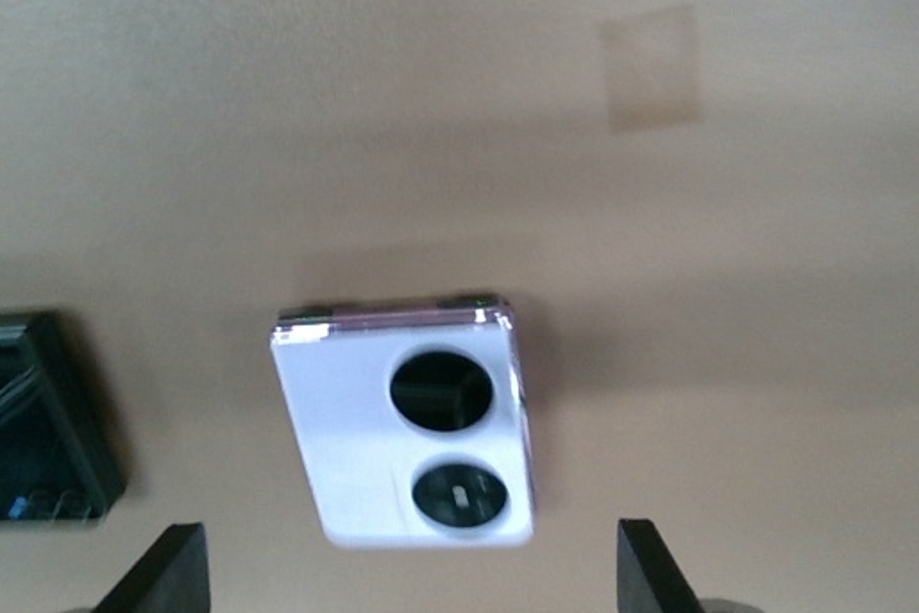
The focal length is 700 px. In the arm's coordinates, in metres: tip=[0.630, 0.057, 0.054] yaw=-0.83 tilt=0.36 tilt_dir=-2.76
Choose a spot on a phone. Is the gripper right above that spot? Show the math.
Phone: pixel (404, 394)
Going straight down, the gripper lands at: (445, 413)
Offset right in the image ≈ -0.012 m
Offset up in the image ≈ 0.006 m
Image right, in the arm's axes = (cos(yaw), sin(yaw)) = (cos(-0.83), sin(-0.83)) = (0.675, -0.738)
Image up, in the arm's axes = (-sin(yaw), cos(yaw)) = (0.738, 0.675)
Move = offset right · image right + offset up · image up = -0.012 · (0.675, -0.738) + 0.006 · (0.738, 0.675) = (-0.004, 0.013) m
Target = tip + move = (0.630, 0.057) + (-0.004, 0.013) = (0.626, 0.070) m
Distance to move = √((-0.004)² + 0.013²) = 0.014 m
Lined up (within 0.02 m)? 0.014 < 0.02, so yes
